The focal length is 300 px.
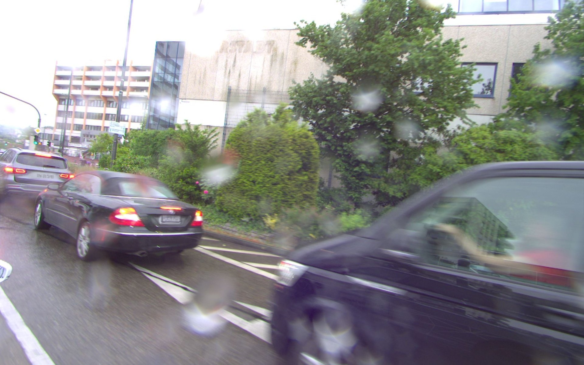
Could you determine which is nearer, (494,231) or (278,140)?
(494,231)

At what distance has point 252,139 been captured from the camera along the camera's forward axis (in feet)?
28.6

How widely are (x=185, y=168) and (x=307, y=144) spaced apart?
17.2 ft

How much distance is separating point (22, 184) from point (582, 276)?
11.5m

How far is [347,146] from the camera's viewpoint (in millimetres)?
12768

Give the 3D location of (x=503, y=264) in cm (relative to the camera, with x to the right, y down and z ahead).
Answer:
(204, 69, 291)

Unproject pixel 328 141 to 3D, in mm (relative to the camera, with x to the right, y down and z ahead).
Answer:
(1645, -2228, 14202)

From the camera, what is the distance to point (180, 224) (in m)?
5.04

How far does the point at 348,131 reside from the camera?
1314 centimetres

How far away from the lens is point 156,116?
3454 cm

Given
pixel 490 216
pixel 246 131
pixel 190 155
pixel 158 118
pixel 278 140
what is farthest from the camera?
pixel 158 118

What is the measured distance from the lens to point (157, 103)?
3449 cm

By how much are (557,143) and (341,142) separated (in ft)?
27.3

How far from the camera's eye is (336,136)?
14449 millimetres

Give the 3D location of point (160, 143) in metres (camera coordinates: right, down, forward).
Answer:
(-8.39, -2.84, 18.90)

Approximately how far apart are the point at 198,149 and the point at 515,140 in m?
11.5

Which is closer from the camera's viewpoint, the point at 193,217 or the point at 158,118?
the point at 193,217

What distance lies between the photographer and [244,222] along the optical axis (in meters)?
8.74

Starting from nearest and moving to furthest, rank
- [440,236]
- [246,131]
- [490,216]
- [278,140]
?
1. [490,216]
2. [440,236]
3. [278,140]
4. [246,131]

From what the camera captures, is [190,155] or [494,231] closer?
[494,231]

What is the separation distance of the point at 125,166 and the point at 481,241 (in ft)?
47.3

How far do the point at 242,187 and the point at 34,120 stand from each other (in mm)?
28686

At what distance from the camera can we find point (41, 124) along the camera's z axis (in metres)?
27.0
